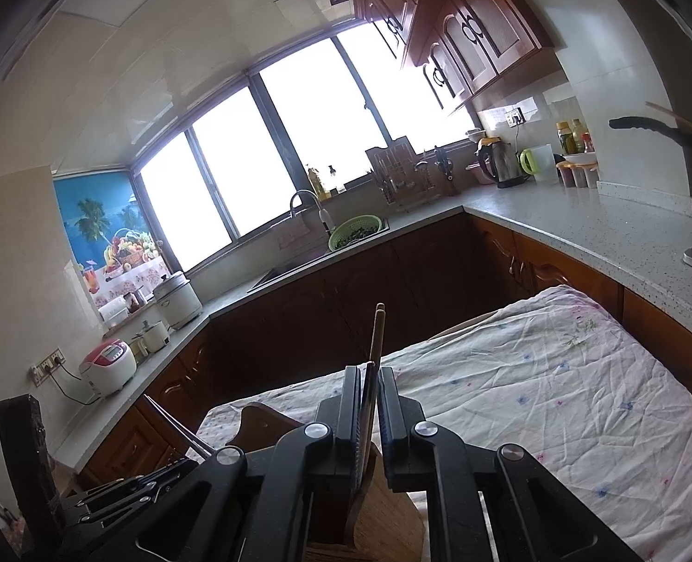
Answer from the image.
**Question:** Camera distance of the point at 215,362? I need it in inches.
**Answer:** 53.7 in

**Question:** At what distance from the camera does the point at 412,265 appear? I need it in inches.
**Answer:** 49.2 in

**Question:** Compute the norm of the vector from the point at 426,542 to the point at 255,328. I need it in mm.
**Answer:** 1391 mm

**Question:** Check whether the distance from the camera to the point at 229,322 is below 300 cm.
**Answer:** Yes

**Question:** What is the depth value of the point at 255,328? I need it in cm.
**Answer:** 144.3 cm

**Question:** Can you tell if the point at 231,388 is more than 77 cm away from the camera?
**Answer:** Yes

